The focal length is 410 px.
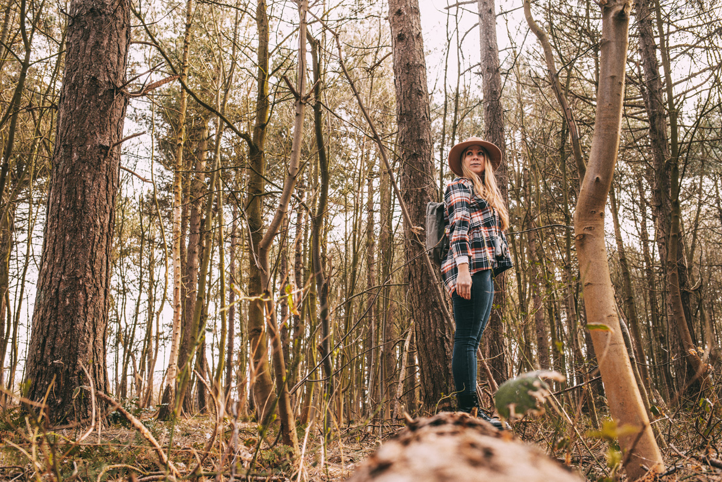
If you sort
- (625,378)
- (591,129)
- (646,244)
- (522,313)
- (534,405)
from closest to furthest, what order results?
(534,405), (625,378), (522,313), (591,129), (646,244)

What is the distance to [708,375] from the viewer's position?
2.04 meters

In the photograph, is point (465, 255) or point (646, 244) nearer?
point (465, 255)

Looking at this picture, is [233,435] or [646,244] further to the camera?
[646,244]

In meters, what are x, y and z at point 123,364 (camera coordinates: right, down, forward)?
(-5.51, 2.85, 9.59)

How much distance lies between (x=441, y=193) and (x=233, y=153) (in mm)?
6141

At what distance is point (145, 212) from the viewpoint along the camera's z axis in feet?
34.7

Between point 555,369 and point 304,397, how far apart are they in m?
3.21

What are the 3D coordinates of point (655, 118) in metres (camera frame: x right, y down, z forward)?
(4.55, -1.88, 6.38)

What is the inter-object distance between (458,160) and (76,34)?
3439 mm

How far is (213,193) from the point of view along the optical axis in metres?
3.36

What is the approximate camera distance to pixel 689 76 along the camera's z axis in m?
6.02

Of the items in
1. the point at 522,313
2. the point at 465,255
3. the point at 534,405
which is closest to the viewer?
the point at 534,405

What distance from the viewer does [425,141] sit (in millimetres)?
3756

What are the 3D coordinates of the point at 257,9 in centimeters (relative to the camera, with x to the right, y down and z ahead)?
(-102, -228, 407)

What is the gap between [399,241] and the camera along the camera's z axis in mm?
8352

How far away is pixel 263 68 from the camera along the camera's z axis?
4.00 metres

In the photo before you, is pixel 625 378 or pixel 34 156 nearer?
pixel 625 378

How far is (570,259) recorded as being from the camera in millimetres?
6754

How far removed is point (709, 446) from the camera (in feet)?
5.21

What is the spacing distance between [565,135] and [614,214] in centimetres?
369

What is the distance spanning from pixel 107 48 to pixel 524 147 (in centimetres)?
769

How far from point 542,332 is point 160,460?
9.50 m
